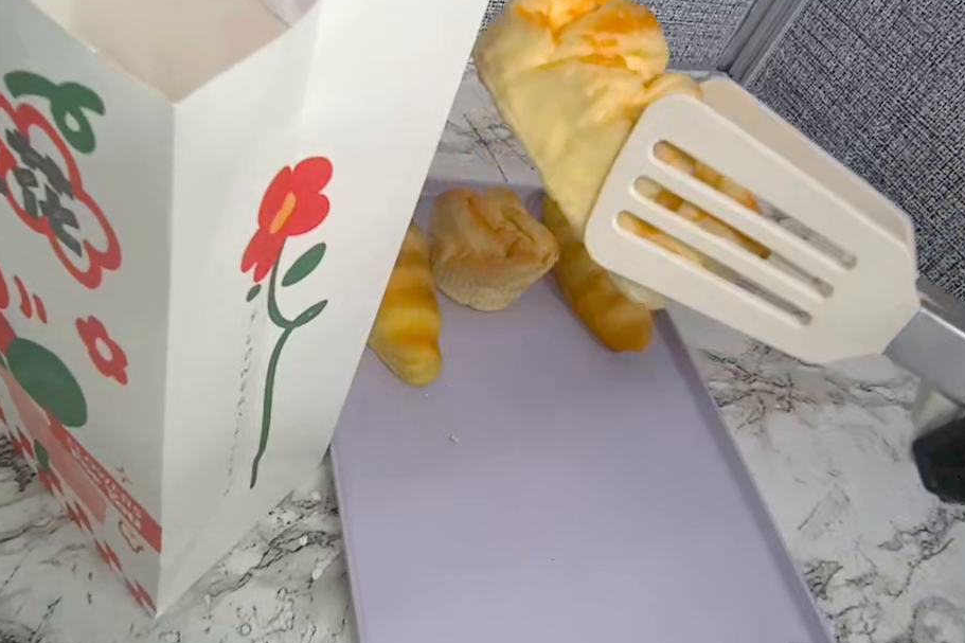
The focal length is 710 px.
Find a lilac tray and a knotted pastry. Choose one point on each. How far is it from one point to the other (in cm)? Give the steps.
Lilac tray: at (579, 601), depth ≈ 38.0 cm
Knotted pastry: at (495, 248), depth ≈ 46.6 cm
Gap across the image ≈ 18.3 cm
Depth gap = 46.6 − 38.0 = 8.6 cm
Distance = √(gap across the image² + depth gap²) = √(18.3² + 8.6²) = 20.2 cm
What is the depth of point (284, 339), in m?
0.26
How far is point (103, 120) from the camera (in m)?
0.14
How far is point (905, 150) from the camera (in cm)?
73.2
